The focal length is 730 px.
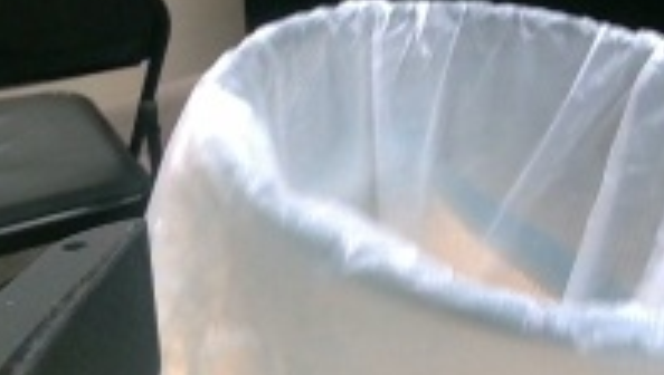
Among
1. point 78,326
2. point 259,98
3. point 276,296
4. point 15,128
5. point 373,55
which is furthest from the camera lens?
point 15,128

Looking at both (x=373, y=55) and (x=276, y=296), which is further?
(x=373, y=55)

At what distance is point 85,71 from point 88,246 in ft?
3.27

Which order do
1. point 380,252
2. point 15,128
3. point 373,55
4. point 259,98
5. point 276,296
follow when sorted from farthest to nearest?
point 15,128 > point 373,55 > point 259,98 > point 276,296 > point 380,252

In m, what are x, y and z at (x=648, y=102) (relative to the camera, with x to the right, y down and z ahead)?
(0.147, -0.040, 0.333)

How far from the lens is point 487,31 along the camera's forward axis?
35.9 centimetres

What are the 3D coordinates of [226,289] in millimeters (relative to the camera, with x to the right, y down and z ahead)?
(-32, 32, 224)

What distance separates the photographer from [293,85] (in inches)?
12.69

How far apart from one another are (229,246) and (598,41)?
223 millimetres

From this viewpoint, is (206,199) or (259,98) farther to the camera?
(259,98)

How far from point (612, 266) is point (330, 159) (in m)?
0.15

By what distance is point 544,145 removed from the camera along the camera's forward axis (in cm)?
36.8

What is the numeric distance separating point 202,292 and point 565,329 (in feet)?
0.39

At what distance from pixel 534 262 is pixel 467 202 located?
5.0 cm

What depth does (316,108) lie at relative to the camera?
33.8cm

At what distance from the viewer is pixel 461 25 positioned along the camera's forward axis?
0.36m

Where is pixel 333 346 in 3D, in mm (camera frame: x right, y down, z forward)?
(1, 44, 198)

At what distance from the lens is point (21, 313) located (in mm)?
76

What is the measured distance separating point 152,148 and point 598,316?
1.12 meters

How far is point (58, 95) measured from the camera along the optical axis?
1.39m

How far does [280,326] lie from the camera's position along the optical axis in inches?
8.27

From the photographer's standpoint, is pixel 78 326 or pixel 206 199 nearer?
pixel 78 326

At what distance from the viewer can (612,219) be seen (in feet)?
1.16
